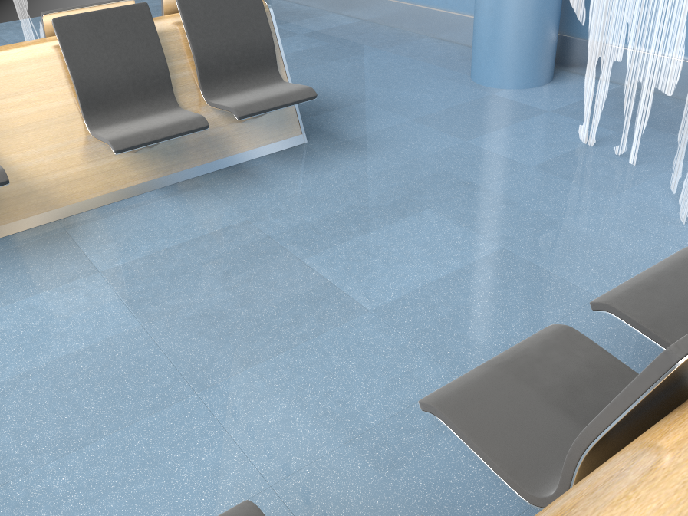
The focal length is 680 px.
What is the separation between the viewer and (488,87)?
192 inches

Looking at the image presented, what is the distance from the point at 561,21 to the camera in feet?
16.5

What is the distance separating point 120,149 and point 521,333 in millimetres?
1985

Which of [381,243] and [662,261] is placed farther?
[381,243]

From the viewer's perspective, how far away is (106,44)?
11.2 feet

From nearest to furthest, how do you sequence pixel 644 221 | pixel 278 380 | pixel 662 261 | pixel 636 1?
pixel 662 261
pixel 278 380
pixel 644 221
pixel 636 1

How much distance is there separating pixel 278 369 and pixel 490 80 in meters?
3.23

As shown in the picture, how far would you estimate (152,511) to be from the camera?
1872 millimetres

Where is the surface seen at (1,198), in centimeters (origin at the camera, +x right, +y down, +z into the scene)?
(-166, -29, 327)

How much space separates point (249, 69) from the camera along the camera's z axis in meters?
3.86

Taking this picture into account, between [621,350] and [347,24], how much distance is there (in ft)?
16.9

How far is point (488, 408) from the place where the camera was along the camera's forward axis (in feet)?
5.24

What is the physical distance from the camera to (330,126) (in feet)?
14.3

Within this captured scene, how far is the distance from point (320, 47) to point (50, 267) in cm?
373

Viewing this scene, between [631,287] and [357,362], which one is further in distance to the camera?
[357,362]

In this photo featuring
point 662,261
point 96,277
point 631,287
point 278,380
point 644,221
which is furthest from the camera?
point 644,221

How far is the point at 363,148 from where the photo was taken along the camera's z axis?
4021 millimetres

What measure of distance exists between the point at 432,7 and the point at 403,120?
2.18 metres

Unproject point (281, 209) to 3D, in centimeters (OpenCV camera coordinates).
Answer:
(-31, -24, 340)

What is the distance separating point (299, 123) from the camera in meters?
4.10

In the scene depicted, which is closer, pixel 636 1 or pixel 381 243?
pixel 381 243

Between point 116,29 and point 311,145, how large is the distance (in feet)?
4.12

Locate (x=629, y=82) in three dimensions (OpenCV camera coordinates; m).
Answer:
(1.46, -0.90, 3.53)
